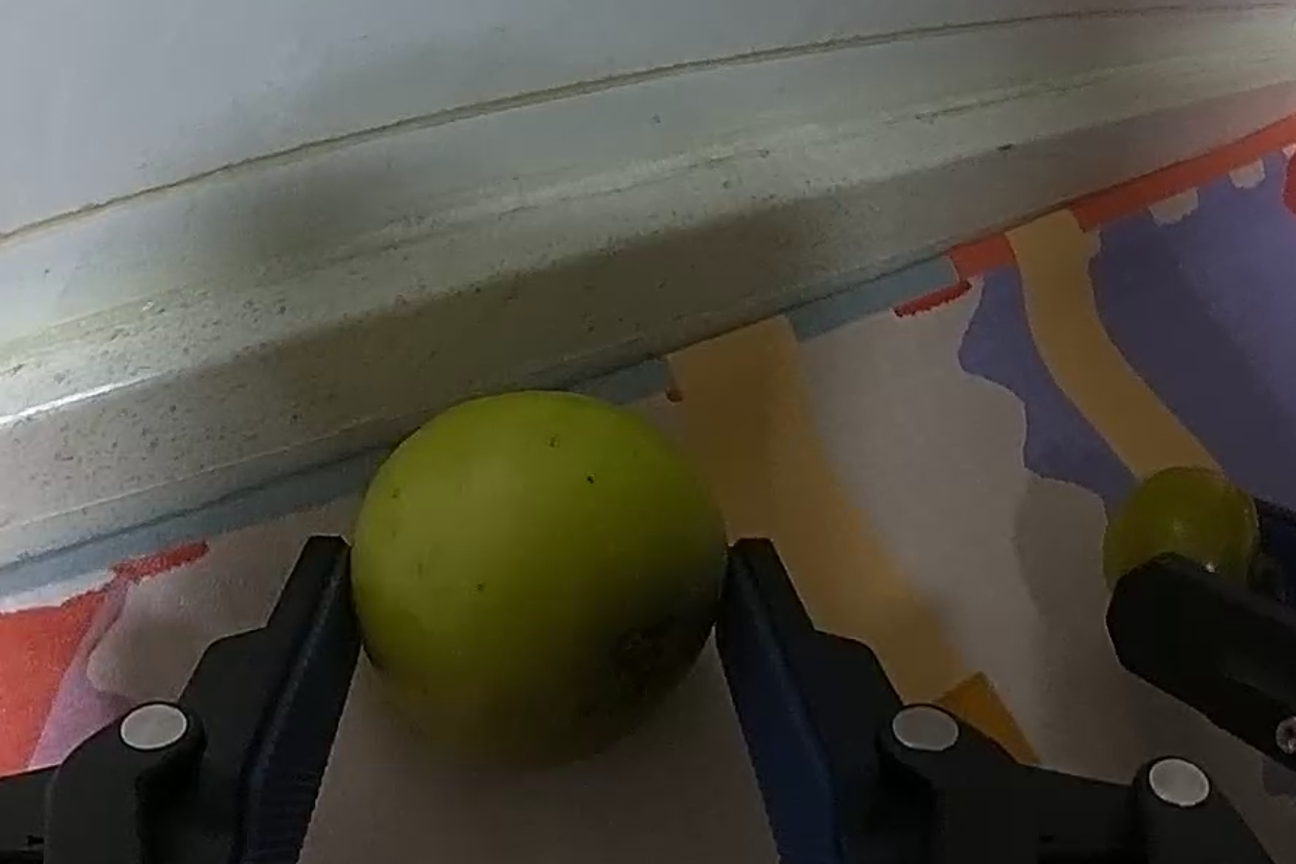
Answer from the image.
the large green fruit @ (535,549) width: 45mm.
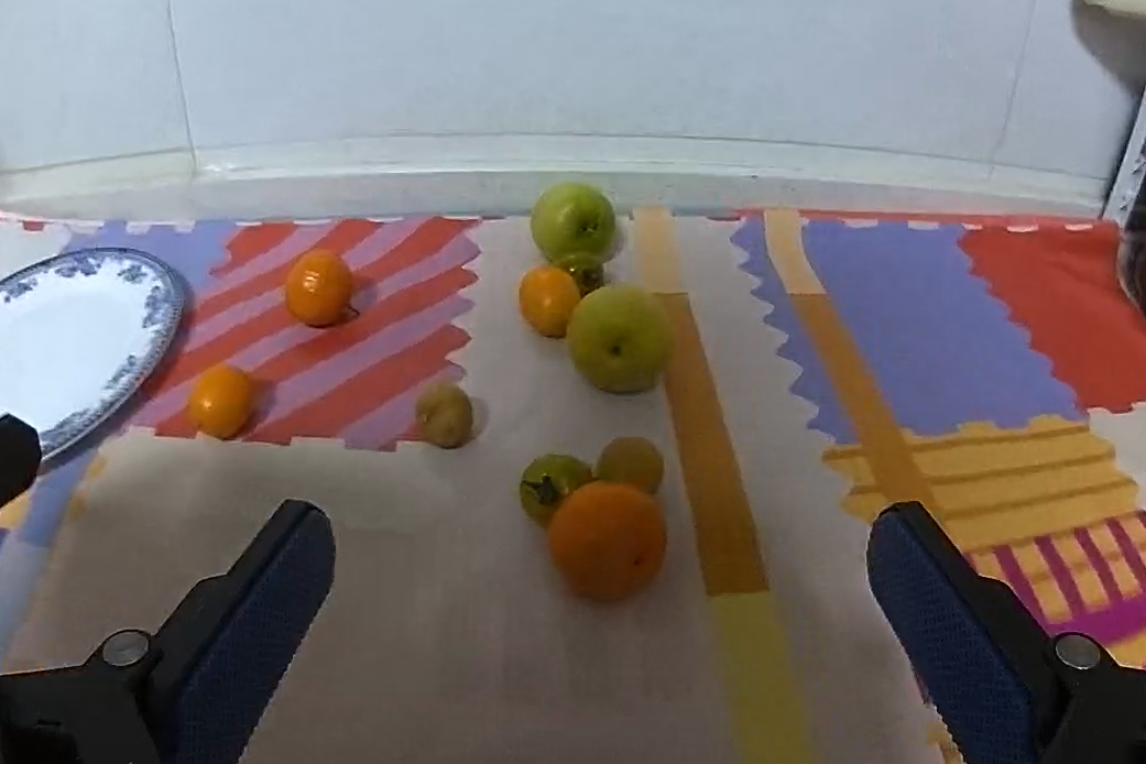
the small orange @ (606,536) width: 40mm.
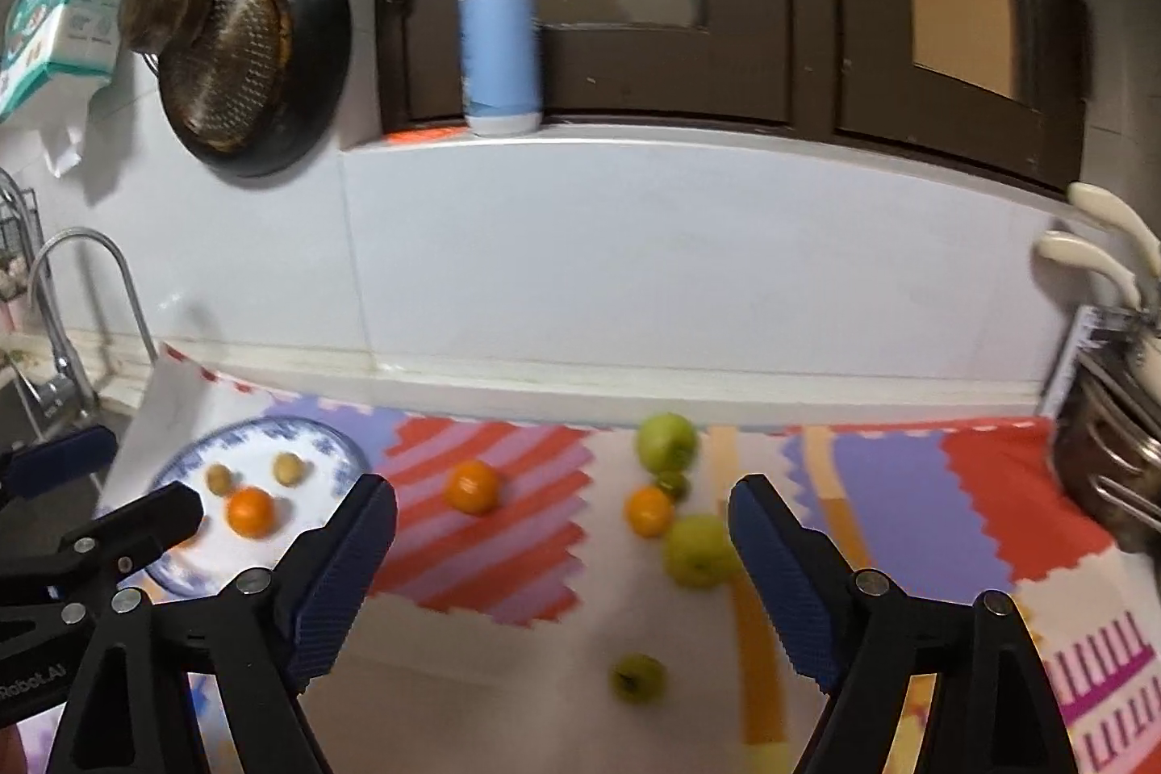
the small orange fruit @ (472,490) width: 39mm.
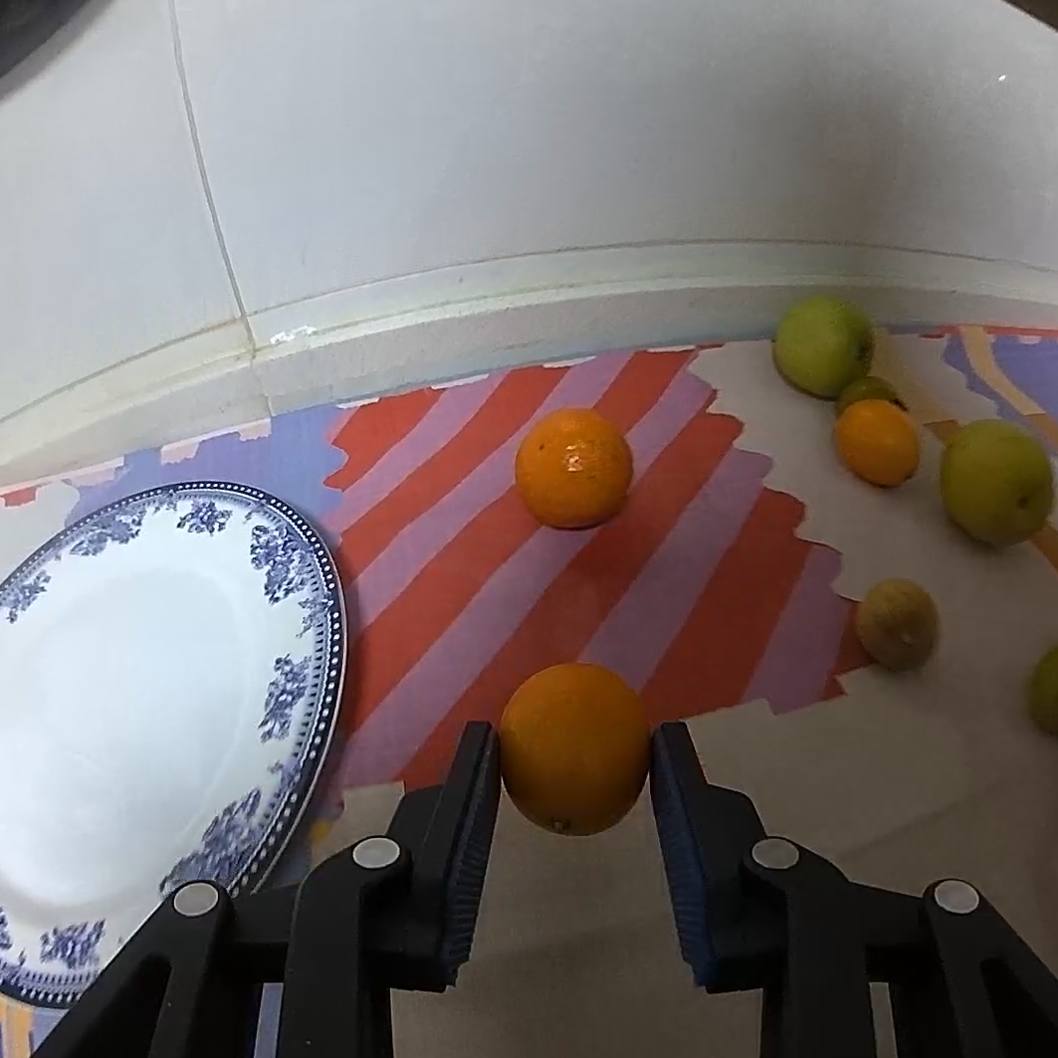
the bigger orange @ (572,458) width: 40mm.
